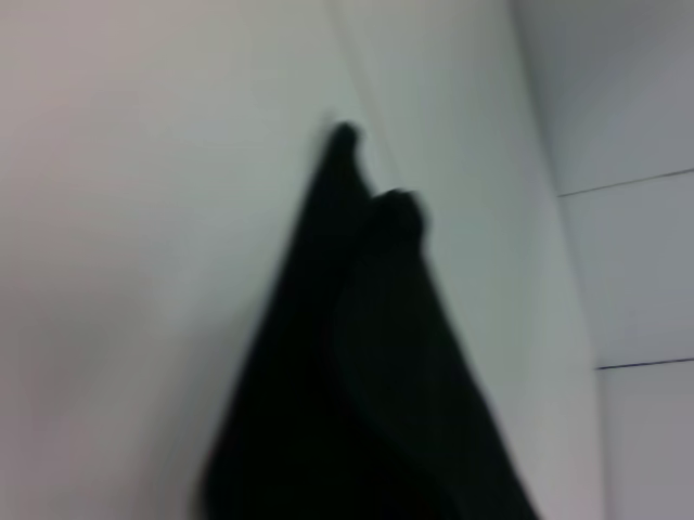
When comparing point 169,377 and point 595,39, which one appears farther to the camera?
point 595,39

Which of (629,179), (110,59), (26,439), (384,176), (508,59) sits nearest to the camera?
(26,439)

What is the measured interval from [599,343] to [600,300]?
0.333 feet

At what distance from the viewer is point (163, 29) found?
0.196 meters

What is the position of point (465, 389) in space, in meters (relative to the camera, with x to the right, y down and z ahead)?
(0.077, 0.077, 0.406)

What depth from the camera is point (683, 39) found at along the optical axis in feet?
2.709

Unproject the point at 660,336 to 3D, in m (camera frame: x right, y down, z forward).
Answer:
(0.541, 0.122, 1.125)

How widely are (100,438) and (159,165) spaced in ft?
0.248

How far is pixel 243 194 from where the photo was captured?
0.223 metres

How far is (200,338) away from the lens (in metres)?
0.191

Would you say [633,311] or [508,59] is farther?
[633,311]

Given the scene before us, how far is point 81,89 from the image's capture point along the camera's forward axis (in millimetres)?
163

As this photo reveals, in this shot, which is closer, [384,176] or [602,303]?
[384,176]

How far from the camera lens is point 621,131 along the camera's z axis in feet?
3.006

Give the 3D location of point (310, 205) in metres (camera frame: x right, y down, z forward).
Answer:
(-0.012, -0.024, 0.266)

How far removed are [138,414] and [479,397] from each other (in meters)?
0.306

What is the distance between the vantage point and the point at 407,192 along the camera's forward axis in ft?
1.130

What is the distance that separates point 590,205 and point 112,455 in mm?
957

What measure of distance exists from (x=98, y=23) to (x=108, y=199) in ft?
0.152

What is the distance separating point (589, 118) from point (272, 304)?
0.808m

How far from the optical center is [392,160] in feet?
1.190

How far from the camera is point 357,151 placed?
296 mm

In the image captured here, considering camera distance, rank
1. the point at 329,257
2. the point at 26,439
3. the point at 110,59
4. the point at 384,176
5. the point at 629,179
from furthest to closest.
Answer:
the point at 629,179 → the point at 384,176 → the point at 329,257 → the point at 110,59 → the point at 26,439
